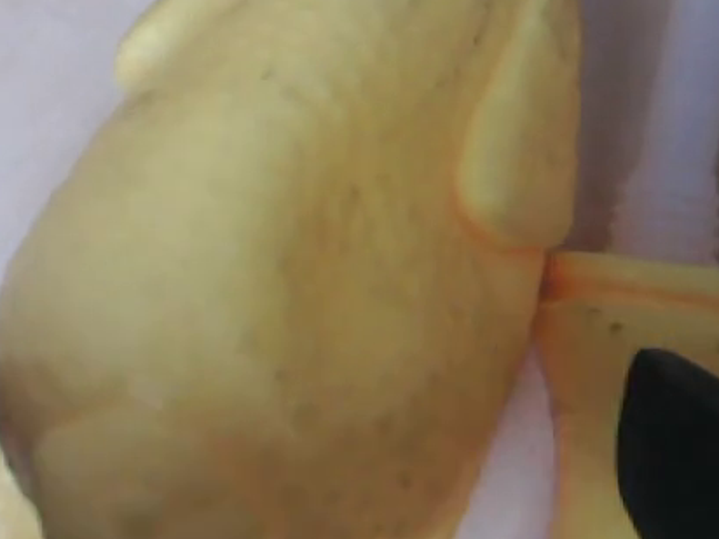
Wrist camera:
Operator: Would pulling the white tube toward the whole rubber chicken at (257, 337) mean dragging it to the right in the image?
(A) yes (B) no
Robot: B
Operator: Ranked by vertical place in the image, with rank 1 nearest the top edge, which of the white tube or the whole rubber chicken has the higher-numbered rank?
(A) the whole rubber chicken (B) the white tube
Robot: A
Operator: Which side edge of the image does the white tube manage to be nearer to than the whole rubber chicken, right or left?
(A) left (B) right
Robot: B
